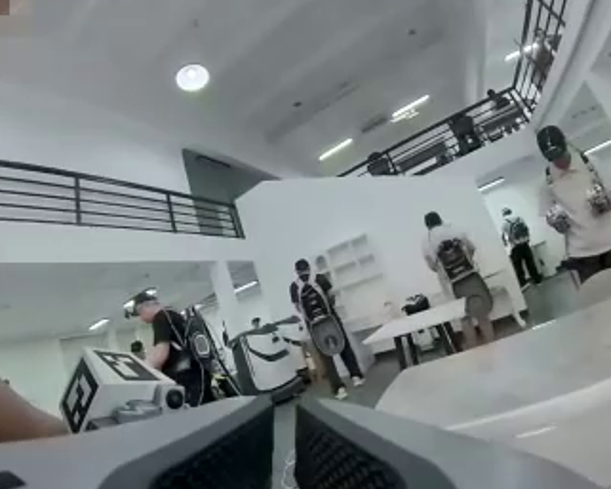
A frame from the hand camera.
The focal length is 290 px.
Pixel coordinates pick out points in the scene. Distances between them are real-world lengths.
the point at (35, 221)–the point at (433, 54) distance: 880 centimeters.
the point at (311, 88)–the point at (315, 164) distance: 359 centimeters.
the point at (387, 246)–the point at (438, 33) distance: 563 centimeters.
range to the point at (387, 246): 434 centimeters.
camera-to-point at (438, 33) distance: 575 centimeters.
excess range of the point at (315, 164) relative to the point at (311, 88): 345 centimeters.
